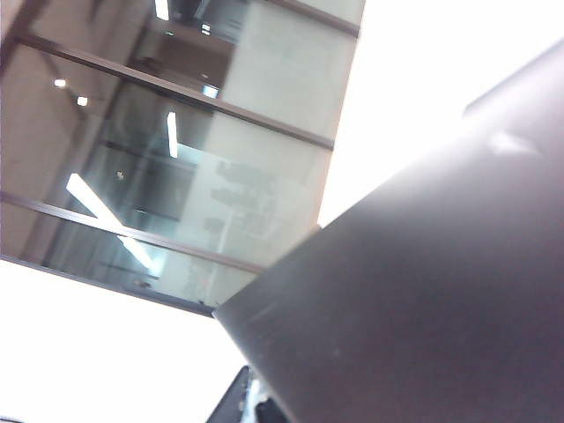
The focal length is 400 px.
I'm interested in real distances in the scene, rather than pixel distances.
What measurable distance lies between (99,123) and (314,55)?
1.296 m

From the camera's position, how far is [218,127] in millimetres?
2274

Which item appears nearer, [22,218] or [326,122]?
[22,218]

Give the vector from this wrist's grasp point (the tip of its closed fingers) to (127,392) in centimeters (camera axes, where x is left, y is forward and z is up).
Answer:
(51.2, 121.7, -55.7)

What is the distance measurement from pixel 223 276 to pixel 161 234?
15.40 inches

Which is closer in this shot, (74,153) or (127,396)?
(127,396)

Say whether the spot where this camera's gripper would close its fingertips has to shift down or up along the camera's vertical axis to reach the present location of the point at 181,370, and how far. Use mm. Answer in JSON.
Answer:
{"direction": "down", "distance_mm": 508}

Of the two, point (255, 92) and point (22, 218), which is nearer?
point (22, 218)

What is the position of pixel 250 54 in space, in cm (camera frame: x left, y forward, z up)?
(21.5, 237.8, 92.4)

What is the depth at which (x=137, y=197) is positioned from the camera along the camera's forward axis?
2.136 metres

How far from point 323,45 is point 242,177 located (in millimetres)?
977

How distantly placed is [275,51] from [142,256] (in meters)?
1.409

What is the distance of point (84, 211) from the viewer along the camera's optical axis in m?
2.041

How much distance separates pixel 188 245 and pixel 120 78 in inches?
39.35

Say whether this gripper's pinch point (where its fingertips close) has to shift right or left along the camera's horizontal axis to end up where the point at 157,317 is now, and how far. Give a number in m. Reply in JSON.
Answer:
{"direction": "left", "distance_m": 0.460}

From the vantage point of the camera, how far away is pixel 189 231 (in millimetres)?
2141

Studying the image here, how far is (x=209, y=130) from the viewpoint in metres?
2.263

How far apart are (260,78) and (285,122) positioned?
301 mm

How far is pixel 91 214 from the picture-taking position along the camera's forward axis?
6.697 ft

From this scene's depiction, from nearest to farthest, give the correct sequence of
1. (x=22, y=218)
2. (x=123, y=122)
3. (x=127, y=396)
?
(x=127, y=396), (x=22, y=218), (x=123, y=122)

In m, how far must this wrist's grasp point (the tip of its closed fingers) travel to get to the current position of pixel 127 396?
1.431

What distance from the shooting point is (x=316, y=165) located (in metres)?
2.305

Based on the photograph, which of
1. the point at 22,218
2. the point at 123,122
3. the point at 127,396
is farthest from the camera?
the point at 123,122

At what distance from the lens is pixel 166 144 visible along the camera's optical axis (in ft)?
7.279

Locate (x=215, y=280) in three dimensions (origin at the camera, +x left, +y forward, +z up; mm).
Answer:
(376, 2103, -370)

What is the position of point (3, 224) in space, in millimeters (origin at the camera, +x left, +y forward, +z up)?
(1245, 1768, -62)

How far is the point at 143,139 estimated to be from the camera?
2202mm
